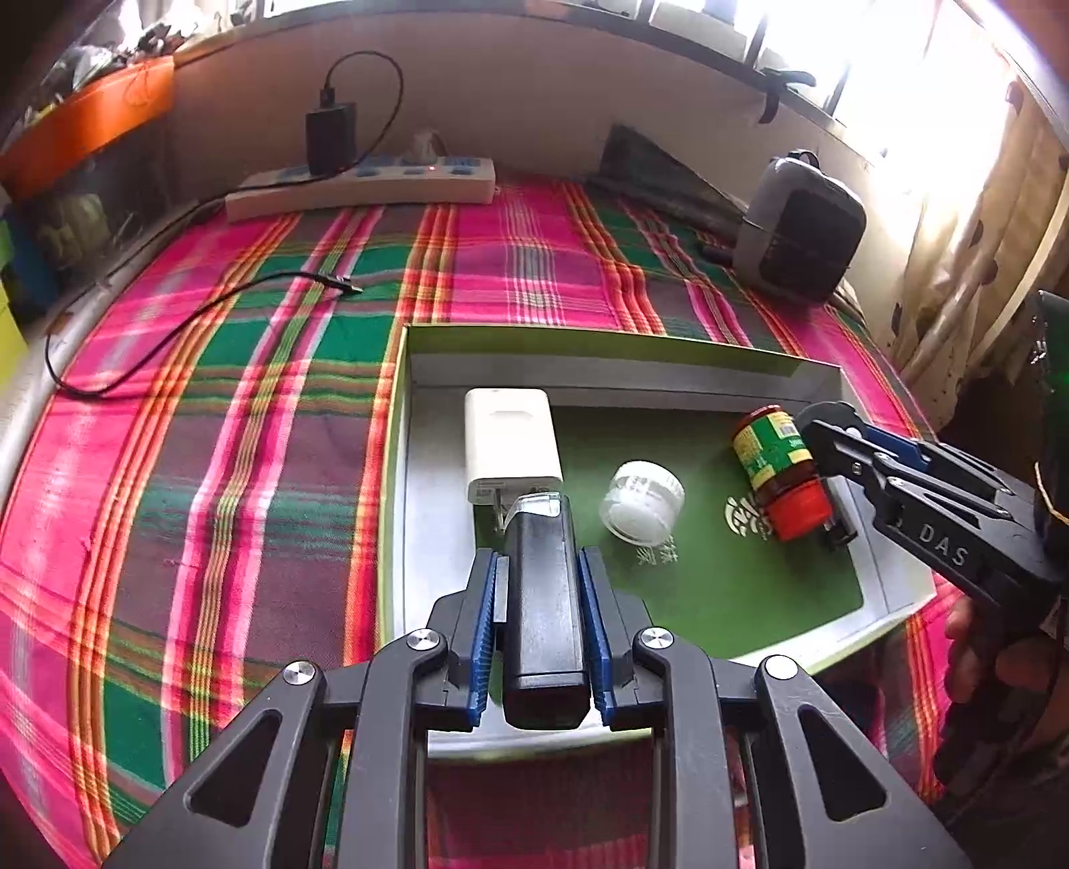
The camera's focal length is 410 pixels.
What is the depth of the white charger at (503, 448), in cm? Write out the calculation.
Physical size: about 3.2 cm
Endpoints: (465, 449), (556, 447)
Apparent size = sqrt((556 - 465)^2 + (449 - 447)^2) = 91 px
Depth = focal length * physical size / apparent size = 410 * 3.2 / 91 = 14.4 cm
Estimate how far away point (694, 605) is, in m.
0.140
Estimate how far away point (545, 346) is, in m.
0.166
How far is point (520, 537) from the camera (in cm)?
11.2
